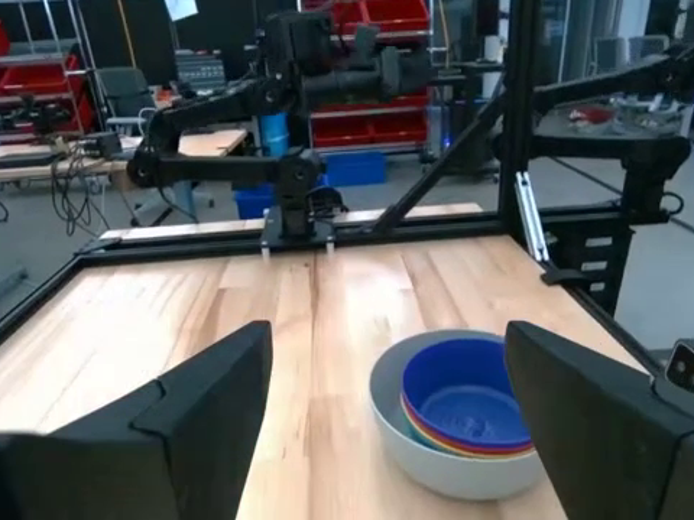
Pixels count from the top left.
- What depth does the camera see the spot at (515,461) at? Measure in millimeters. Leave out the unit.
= 306
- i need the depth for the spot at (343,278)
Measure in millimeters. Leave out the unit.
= 708
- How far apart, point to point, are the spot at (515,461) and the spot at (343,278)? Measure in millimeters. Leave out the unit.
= 432
